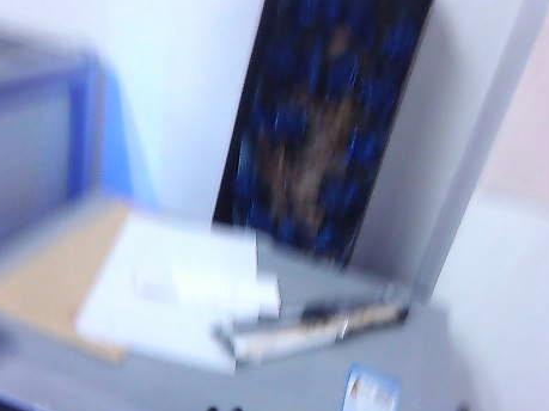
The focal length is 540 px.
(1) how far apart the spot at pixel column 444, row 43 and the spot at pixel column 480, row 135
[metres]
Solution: Close to 0.144 metres.
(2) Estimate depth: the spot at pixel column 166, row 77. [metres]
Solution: 0.897 metres from the camera.
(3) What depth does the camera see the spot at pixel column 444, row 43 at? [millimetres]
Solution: Somewhere near 769 millimetres.
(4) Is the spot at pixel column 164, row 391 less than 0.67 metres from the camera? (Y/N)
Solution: Y
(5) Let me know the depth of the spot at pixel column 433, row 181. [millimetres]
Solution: Depth: 857 millimetres.
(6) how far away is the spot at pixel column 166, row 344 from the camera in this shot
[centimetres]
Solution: Depth: 47.1 centimetres.
